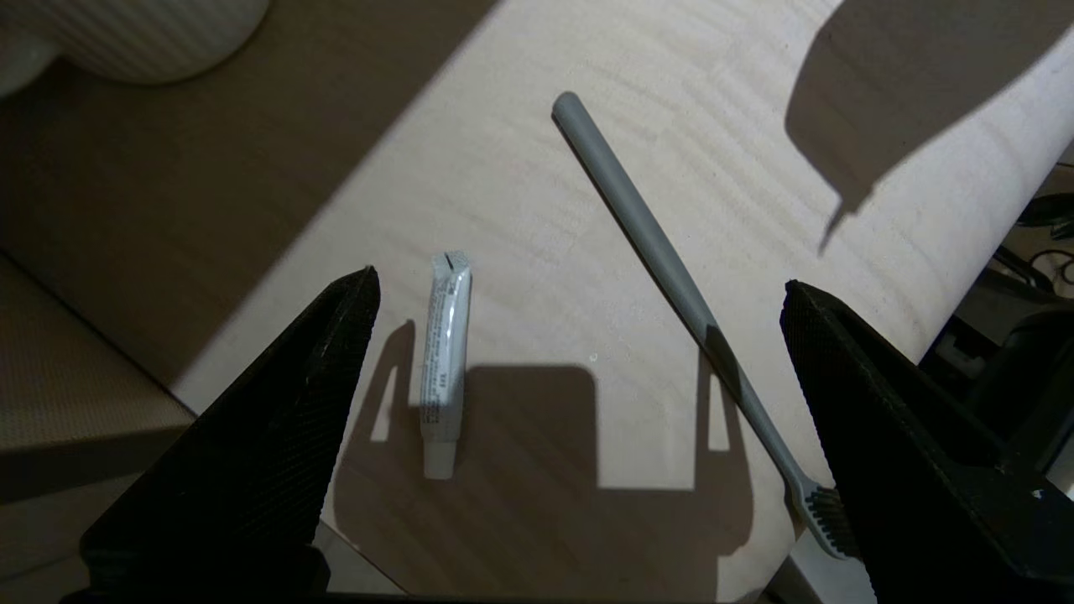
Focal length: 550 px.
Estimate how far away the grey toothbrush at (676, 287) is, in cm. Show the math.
Physical span ≈ 17.8 cm
Endpoints: (555, 102), (853, 556)
Span in pixels = √((853 − 555)² + (556 − 102)²) = 543 px
Distance from the camera = focal length × physical span ÷ span in pixels = 550 × 17.8 ÷ 543 = 18.0 cm
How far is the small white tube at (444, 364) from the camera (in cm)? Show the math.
Physical span ≈ 7.6 cm
Endpoints: (437, 479), (451, 251)
Span in pixels = √((451 − 437)² + (479 − 251)²) = 228 px
Distance from the camera = focal length × physical span ÷ span in pixels = 550 × 7.6 ÷ 228 = 18.3 cm
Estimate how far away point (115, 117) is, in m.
0.207
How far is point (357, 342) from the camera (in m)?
0.105
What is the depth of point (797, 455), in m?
0.182
